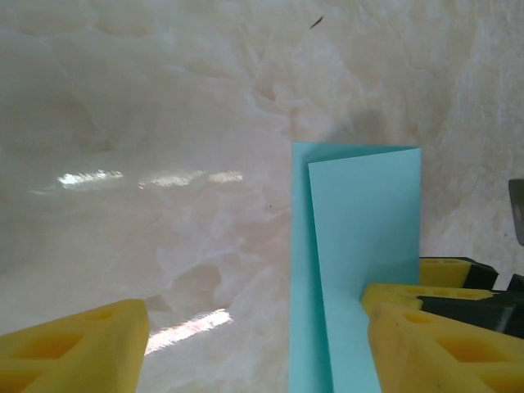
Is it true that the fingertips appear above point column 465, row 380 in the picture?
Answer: Yes.
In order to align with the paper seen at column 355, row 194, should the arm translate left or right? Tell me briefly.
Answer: Hmm, right.
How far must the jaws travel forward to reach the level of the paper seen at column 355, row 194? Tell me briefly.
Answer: Roughly 10 centimeters.
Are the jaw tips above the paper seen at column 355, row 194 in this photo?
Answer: No.
